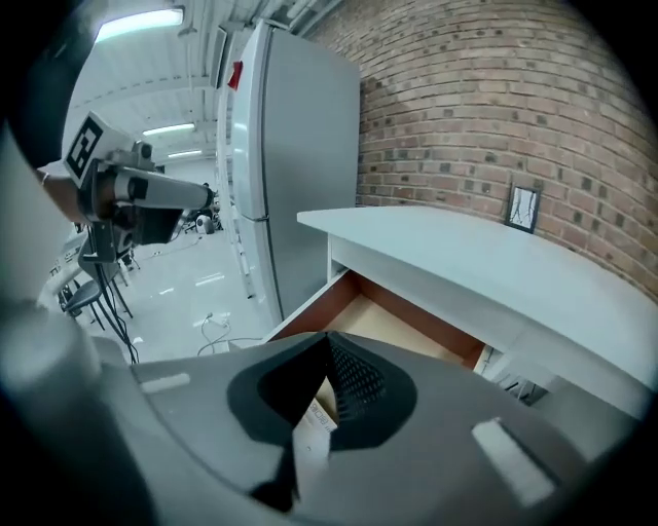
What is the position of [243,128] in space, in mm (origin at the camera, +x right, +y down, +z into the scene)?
(-322, -481, 436)

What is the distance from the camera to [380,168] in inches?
28.38

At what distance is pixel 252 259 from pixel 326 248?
0.382 m

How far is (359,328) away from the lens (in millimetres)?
323

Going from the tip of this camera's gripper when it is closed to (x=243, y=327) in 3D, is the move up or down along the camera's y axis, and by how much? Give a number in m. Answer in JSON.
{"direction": "down", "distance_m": 0.433}

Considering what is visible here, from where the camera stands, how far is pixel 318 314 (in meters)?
0.323

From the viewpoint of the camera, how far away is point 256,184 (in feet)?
1.593

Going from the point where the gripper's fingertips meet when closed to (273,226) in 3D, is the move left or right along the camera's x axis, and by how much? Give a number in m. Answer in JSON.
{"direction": "left", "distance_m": 0.214}

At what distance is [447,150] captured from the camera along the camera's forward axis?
1.495 feet

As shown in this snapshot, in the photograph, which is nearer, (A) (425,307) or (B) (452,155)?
(A) (425,307)

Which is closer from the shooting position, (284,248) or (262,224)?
(262,224)

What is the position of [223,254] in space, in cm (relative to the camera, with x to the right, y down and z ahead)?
(-160.8, -5.1, 209.6)

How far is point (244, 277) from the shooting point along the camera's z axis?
46.31 inches

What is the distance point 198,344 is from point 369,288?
1.147 meters

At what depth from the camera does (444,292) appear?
141mm

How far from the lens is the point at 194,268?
1.678 m

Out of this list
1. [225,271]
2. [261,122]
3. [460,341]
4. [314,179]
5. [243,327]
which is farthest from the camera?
[225,271]

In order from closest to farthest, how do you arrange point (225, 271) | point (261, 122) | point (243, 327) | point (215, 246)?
point (261, 122)
point (243, 327)
point (225, 271)
point (215, 246)

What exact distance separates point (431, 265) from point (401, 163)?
73.6cm

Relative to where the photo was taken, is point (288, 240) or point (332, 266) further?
point (288, 240)

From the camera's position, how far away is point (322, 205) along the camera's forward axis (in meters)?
0.706

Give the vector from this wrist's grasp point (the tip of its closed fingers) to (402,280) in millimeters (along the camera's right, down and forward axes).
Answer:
(99, -24, 78)

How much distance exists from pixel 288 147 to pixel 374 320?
638 mm

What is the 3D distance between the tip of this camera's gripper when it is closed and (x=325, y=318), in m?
0.253

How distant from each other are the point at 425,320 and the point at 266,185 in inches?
24.19

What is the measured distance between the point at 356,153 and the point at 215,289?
5.388 feet

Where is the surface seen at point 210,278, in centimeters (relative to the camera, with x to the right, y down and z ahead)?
(-133.3, 23.8, 148.2)
